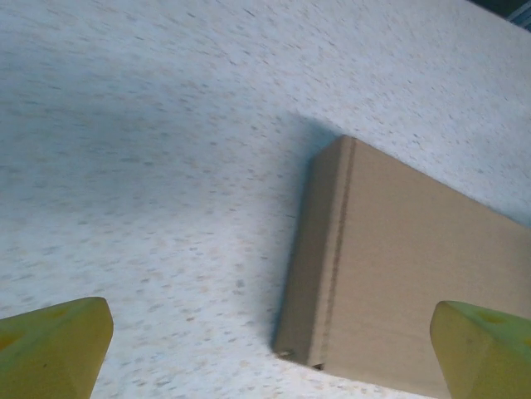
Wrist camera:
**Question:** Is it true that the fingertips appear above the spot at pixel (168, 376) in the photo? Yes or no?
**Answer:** yes

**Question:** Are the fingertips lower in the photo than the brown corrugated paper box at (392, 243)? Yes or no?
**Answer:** yes

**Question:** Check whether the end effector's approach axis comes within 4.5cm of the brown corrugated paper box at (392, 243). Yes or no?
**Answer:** no

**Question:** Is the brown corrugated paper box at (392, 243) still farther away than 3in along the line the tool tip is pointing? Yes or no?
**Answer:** yes

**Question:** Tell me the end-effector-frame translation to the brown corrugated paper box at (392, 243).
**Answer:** right: 8.7cm, down: 6.0cm, forward: 12.5cm

